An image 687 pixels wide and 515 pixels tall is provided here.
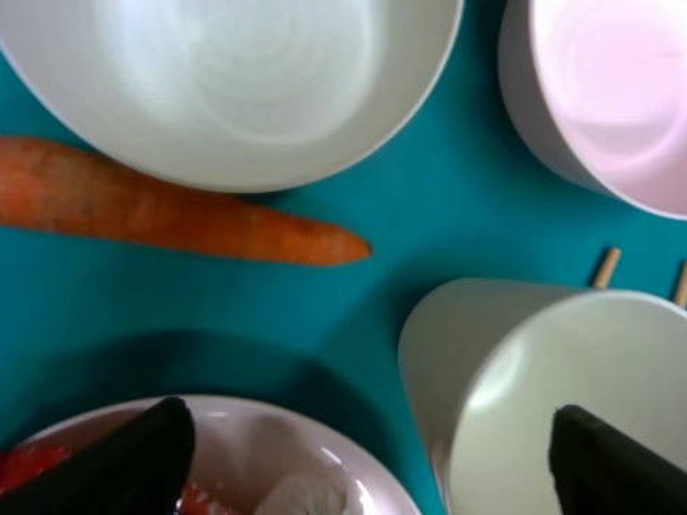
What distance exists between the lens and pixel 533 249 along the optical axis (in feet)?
0.599

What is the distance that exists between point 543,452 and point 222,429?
0.356 feet

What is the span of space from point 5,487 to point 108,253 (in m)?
0.074

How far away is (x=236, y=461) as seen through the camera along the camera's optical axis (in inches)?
6.67

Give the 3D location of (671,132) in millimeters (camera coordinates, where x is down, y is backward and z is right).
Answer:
(-51, -181, 134)

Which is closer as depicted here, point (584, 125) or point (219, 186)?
point (219, 186)

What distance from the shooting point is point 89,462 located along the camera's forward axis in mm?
68

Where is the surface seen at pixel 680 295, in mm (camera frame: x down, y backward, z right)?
(16, -190, 145)

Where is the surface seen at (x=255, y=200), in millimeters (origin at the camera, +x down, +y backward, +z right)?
(-20, -167, -31)

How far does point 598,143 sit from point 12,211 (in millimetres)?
203

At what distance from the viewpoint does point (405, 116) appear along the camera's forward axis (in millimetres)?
123

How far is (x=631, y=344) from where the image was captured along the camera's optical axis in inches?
4.84

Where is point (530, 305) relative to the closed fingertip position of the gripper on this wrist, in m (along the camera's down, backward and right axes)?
(-0.023, -0.010, 0.038)

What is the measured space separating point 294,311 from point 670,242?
161 mm

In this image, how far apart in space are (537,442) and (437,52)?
5.01 inches

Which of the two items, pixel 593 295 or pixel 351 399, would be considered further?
pixel 351 399

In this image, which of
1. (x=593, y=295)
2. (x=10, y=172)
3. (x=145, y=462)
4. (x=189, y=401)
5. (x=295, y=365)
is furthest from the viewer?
(x=295, y=365)

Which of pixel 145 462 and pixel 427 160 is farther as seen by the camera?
pixel 427 160

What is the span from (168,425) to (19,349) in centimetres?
11.3

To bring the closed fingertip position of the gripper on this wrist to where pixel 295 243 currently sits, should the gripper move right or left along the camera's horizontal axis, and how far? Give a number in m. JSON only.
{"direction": "left", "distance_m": 0.021}

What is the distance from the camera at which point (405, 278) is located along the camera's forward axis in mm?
178

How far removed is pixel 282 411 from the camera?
6.20 inches

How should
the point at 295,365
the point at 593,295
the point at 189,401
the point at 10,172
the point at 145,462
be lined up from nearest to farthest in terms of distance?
the point at 145,462
the point at 593,295
the point at 10,172
the point at 189,401
the point at 295,365

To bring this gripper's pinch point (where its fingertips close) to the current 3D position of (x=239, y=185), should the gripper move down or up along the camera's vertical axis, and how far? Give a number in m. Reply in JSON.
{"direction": "up", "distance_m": 0.052}

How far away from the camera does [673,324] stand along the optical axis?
0.342 feet

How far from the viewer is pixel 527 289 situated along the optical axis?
0.409 ft

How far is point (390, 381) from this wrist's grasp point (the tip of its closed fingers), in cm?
8.9
